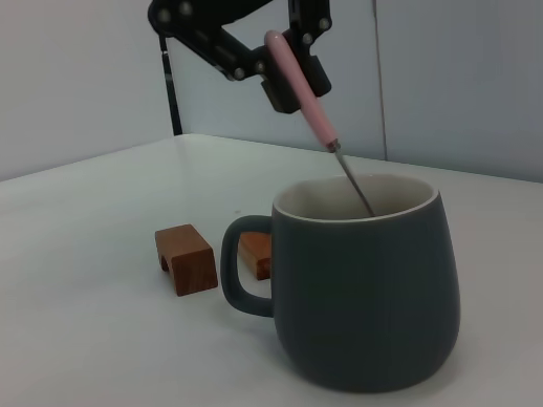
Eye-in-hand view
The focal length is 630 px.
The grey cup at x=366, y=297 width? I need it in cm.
12.3cm
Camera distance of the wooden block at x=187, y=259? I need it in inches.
16.9in
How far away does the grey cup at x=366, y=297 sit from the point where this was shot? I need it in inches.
11.3in
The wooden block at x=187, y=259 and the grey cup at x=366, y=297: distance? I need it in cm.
16.7cm
